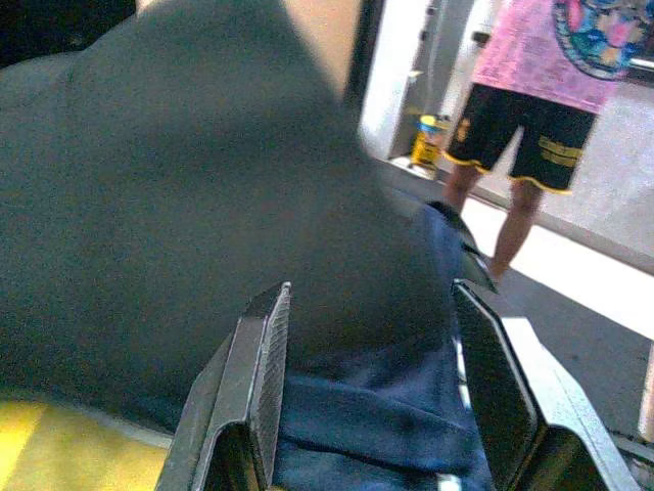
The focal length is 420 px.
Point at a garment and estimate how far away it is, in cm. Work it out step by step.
Location: (564, 51)
Edge pixels: (498, 24), (630, 58)
Span in the image = √((630 − 498)² + (58 − 24)²) = 136 px
Actual span ≈ 29.9 cm
Depth = focal length × actual span / span in the image = 420 × 29.9 / 136 = 92.3 cm
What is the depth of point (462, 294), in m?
0.103
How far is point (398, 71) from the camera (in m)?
1.022
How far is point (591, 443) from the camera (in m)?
0.065
